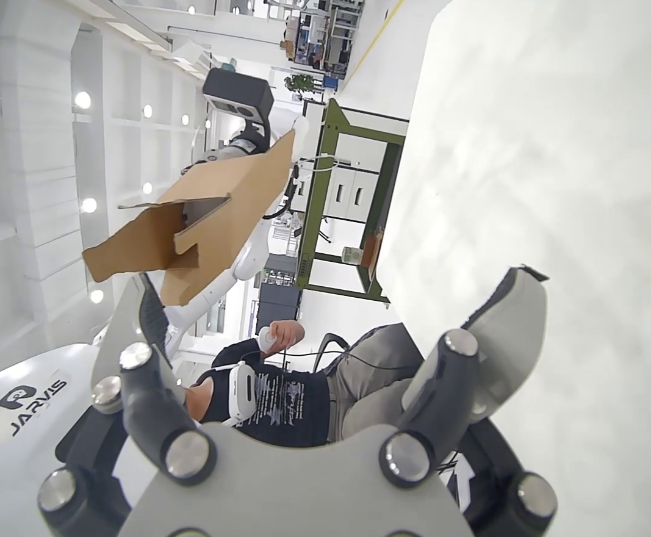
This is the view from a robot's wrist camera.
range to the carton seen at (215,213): 0.8 feet
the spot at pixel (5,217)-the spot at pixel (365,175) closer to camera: the spot at pixel (365,175)
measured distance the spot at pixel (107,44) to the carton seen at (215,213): 20.1 feet
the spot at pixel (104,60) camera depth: 13.1 feet
